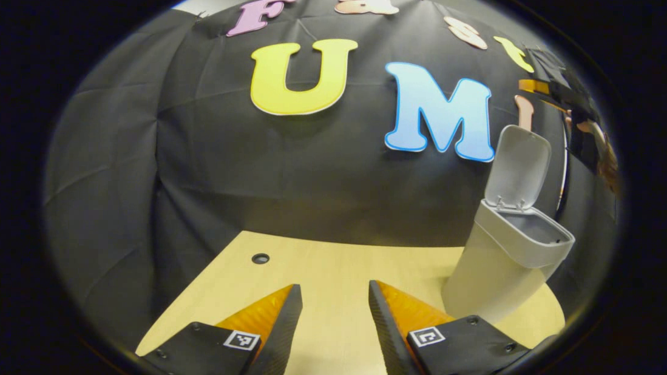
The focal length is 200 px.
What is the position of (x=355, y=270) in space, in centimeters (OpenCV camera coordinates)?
(6.2, 25.7, 48.4)

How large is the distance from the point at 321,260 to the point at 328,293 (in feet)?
0.448

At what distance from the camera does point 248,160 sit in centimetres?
53.8

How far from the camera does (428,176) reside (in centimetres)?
49.2

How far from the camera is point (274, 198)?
569mm

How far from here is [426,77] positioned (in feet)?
1.305

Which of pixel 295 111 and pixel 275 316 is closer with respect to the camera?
pixel 275 316

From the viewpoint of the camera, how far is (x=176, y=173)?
593 mm

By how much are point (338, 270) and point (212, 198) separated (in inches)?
20.22

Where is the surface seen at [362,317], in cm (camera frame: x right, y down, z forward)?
(6.3, 31.6, 32.5)

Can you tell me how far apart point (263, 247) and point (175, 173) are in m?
0.513

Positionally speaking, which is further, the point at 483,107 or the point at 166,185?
the point at 166,185

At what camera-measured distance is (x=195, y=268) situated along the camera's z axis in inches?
27.64

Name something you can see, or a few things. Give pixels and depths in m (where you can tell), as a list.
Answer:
- light grey garbage bin (492,268)
- wooden desktop (331,268): 0.490 m

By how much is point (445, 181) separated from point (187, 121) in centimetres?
87.7

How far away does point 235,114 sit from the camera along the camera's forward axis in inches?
19.46

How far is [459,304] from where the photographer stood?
0.247m

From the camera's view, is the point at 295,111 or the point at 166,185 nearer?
the point at 295,111
